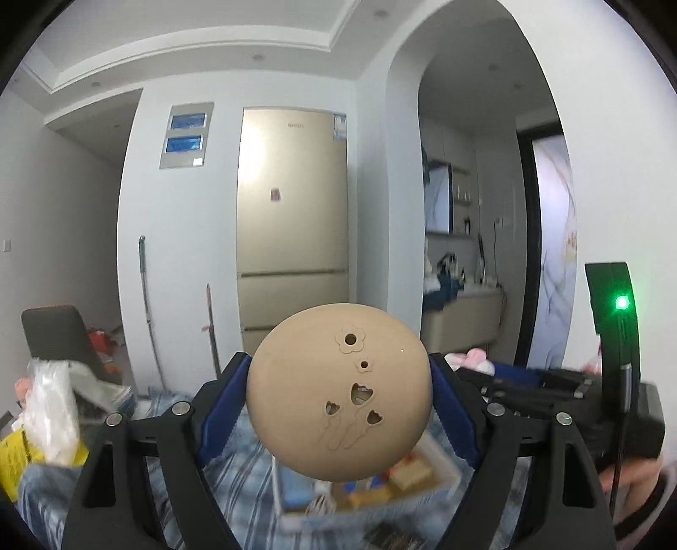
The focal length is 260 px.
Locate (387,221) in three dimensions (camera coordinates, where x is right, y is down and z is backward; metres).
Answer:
(0.268, -0.354, -1.385)

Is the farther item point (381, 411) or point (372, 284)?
point (372, 284)

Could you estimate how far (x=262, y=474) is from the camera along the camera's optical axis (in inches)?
12.15

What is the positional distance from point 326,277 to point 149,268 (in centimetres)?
118.4

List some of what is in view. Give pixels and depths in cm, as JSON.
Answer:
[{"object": "tan round cushion", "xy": [339, 391], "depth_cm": 9.2}]

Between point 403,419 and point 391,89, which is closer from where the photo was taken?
point 403,419

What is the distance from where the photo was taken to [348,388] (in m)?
0.093

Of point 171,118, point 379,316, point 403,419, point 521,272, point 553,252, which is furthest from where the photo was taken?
point 521,272

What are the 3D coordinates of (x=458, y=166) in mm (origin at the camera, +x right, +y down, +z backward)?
(1054, -1043, -1943)

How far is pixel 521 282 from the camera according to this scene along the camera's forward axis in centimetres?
171.8

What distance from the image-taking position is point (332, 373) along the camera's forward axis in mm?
96

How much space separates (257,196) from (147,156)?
1.055 meters

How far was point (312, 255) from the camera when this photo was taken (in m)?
1.177

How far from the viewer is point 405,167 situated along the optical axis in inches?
53.08

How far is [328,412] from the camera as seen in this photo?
0.090 m

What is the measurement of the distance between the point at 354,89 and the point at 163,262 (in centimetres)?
188.0

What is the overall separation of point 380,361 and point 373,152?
162.3cm

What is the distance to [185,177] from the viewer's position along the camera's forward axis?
1360 mm
